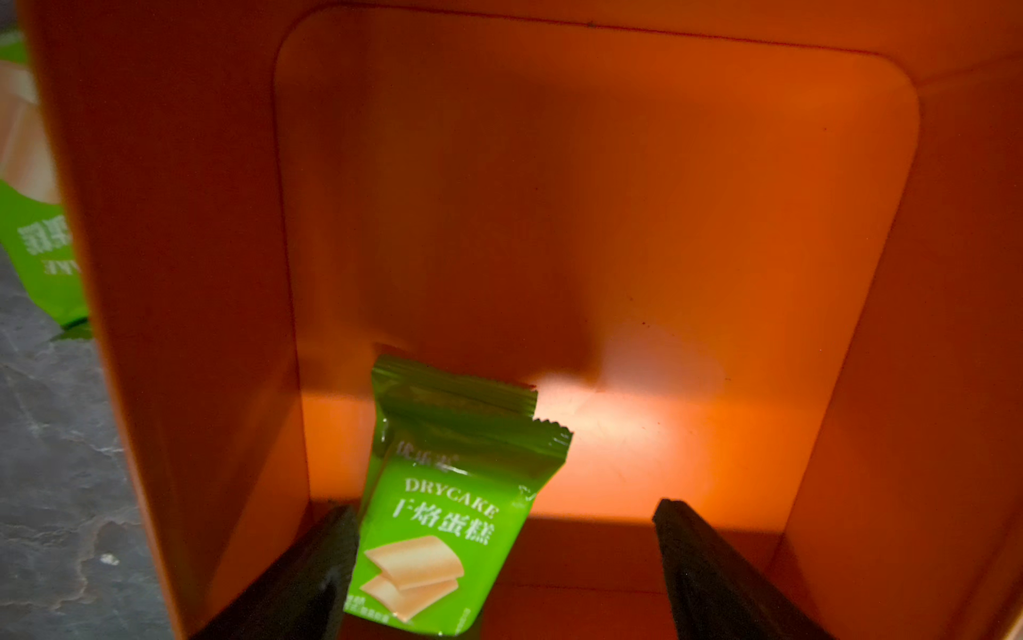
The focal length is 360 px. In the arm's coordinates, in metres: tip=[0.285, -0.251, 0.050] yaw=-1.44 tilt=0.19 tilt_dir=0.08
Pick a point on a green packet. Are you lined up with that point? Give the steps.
Green packet: at (437, 532)
Where the gripper would land: (508, 501)
Offset right in the image ≈ -0.020 m
Offset up in the image ≈ -0.009 m
Image right, in the arm's axes = (cos(yaw), sin(yaw)) = (cos(-1.44), sin(-1.44)) = (0.130, -0.991)
Image up, in the arm's axes = (-sin(yaw), cos(yaw)) = (0.991, 0.130)
Move = offset right · image right + offset up · image up = -0.020 · (0.130, -0.991) + (-0.009) · (0.991, 0.130) = (-0.012, 0.019) m
New position = tip + move = (0.285, -0.251) + (-0.012, 0.019) = (0.273, -0.232) m
Distance to move = √((-0.012)² + 0.019²) = 0.022 m
Lined up (within 0.02 m)? 0.022 ≥ 0.02, so no
